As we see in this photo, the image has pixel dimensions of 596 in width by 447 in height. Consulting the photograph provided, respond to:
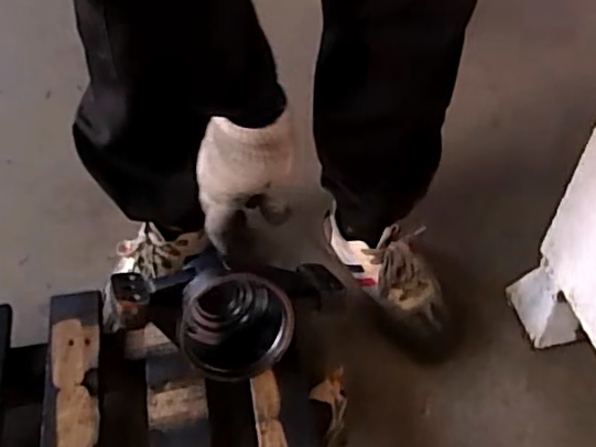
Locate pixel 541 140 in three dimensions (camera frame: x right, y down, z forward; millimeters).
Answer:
(373, -128, 1018)

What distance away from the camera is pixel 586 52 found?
138.9 centimetres

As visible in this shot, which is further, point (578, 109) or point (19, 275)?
point (578, 109)

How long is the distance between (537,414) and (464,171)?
41.6cm

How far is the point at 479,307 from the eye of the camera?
881 millimetres

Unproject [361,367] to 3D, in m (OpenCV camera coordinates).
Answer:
(0.078, 0.176, 0.815)

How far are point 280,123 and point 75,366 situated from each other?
1.159ft

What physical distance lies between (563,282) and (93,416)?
21.22 inches

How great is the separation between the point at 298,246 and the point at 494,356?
0.292 meters

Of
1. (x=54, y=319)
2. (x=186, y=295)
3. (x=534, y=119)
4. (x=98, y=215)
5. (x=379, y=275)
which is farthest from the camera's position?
(x=534, y=119)

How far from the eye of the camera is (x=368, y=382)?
31.59 inches

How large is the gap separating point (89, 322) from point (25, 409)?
10.8cm

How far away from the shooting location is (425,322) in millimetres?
796

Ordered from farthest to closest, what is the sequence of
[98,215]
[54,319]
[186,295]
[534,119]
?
[534,119] → [98,215] → [54,319] → [186,295]

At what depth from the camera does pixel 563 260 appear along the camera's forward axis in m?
0.760

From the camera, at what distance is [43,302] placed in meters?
0.858

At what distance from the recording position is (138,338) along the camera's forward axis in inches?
30.07

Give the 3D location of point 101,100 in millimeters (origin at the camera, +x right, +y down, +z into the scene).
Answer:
(-195, -122, 661)

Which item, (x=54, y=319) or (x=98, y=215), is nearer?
(x=54, y=319)

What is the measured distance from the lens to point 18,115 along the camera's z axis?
3.567 feet

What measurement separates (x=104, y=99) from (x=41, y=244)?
346 mm

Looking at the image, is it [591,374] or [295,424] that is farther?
[591,374]

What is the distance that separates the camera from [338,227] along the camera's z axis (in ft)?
2.799
